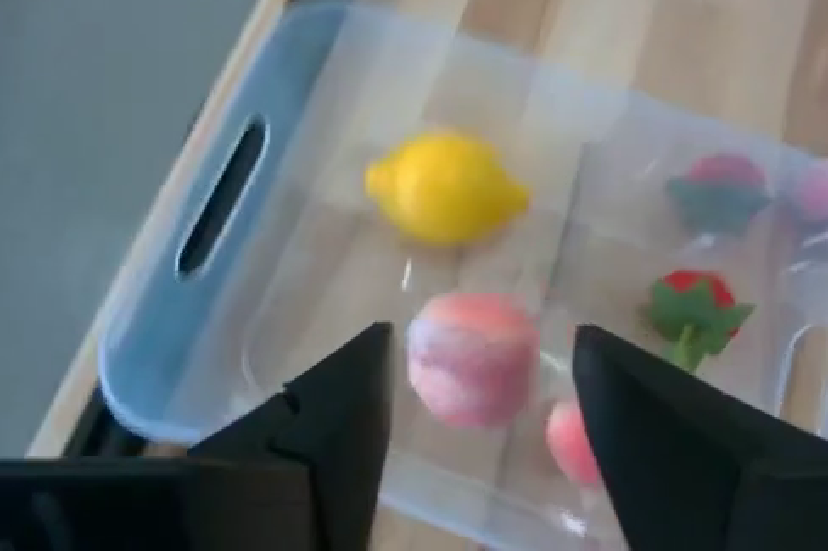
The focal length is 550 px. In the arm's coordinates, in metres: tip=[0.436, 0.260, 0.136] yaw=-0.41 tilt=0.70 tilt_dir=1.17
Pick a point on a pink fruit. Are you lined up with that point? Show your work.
Pink fruit: at (469, 358)
Where the gripper would land if lowered straight down: (486, 348)
Error right in the picture ≈ -0.004 m
Error up in the picture ≈ -0.003 m
Picture right, in the arm's axes = (cos(yaw), sin(yaw)) = (cos(-0.41), sin(-0.41)) = (0.917, -0.399)
Picture up, in the arm's axes = (-sin(yaw), cos(yaw)) = (0.399, 0.917)
Move = error right × picture right + error up × picture up = -0.004 × (0.917, -0.399) + (-0.003) × (0.399, 0.917) = (-0.005, -0.001) m
New position = tip + move = (0.436, 0.260) + (-0.005, -0.001) = (0.431, 0.259) m
Length of the move = √((-0.005)² + (-0.001)²) = 0.005 m
Lined up (within 0.02 m)? 0.005 < 0.02, so yes
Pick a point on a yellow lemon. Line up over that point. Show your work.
Yellow lemon: at (445, 189)
Where the gripper would land if lowered straight down: (486, 348)
Error right in the picture ≈ -0.007 m
Error up in the picture ≈ 0.069 m
Picture right, in the arm's axes = (cos(yaw), sin(yaw)) = (cos(-0.41), sin(-0.41)) = (0.917, -0.399)
Picture up, in the arm's axes = (-sin(yaw), cos(yaw)) = (0.399, 0.917)
Move = error right × picture right + error up × picture up = -0.007 × (0.917, -0.399) + 0.069 × (0.399, 0.917) = (0.021, 0.066) m
New position = tip + move = (0.436, 0.260) + (0.021, 0.066) = (0.457, 0.326) m
Length of the move = √(0.021² + 0.066²) = 0.069 m
Lined up to begin with (within 0.02 m)? 0.069 ≥ 0.02, so no
